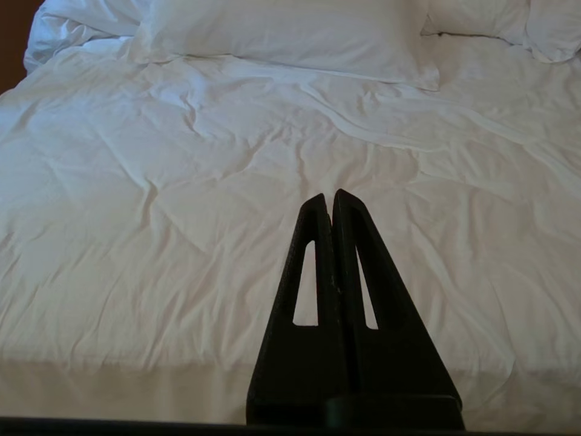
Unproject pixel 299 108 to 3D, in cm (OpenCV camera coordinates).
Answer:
(1.7, -23.6, 85.3)

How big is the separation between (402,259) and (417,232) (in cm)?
5.9

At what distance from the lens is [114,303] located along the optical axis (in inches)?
19.92

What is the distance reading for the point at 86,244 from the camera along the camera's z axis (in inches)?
22.63

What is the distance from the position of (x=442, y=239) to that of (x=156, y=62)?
875mm

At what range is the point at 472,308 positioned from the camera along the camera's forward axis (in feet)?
1.569

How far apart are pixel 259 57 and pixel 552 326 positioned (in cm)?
87.7

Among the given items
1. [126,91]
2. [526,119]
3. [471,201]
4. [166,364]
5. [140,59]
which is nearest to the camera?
[166,364]

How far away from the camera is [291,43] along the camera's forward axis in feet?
3.231

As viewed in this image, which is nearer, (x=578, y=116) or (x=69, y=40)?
(x=578, y=116)

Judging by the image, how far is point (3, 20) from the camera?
188.3 cm

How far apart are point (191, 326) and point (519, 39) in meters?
1.149

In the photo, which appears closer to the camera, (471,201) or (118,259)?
(118,259)

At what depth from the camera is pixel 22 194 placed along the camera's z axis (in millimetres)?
663

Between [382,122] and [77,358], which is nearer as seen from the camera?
[77,358]

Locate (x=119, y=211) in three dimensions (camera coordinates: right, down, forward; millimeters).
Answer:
(-275, -11, 625)

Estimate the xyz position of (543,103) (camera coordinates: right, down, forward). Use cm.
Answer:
(54.1, -24.6, 83.5)

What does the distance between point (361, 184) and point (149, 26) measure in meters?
0.820

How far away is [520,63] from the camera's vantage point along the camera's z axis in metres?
0.999

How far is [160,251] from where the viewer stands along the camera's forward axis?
0.562 m

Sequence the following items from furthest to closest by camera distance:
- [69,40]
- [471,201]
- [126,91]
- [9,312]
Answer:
[69,40] > [126,91] > [471,201] > [9,312]

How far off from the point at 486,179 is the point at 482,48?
622 millimetres

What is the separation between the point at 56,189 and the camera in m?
0.670
